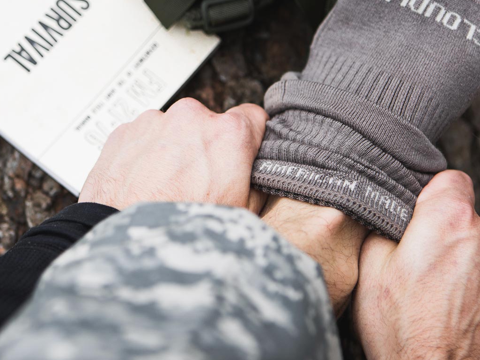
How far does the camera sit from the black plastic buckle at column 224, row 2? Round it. Roughly 48 centimetres.
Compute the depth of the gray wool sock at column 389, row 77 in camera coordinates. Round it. Roughly 45 centimetres.
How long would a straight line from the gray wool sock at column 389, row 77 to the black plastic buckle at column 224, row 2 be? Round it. Roughly 13 centimetres.
